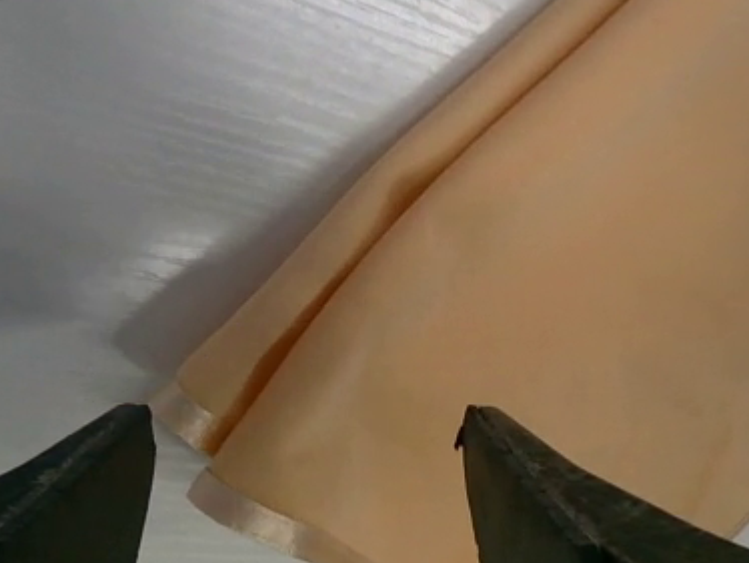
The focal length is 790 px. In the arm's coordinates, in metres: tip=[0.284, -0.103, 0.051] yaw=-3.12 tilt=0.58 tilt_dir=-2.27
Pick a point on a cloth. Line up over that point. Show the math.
Cloth: pixel (689, 197)
Where the gripper would land: (251, 344)
Gap right in the image ≈ 0.135 m
Gap up in the image ≈ 0.016 m
Image right, in the arm's axes = (cos(yaw), sin(yaw)) = (cos(-3.12), sin(-3.12)) = (-1.000, -0.022)
Image up, in the arm's axes = (-sin(yaw), cos(yaw)) = (0.022, -1.000)
Move = gap right × image right + gap up × image up = 0.135 × (-1.000, -0.022) + 0.016 × (0.022, -1.000) = (-0.135, -0.019) m
New position = tip + move = (0.284, -0.103) + (-0.135, -0.019) = (0.149, -0.122) m
Distance to move = √((-0.135)² + (-0.019)²) = 0.136 m
Already lined up (within 0.02 m)? 0.136 ≥ 0.02, so no
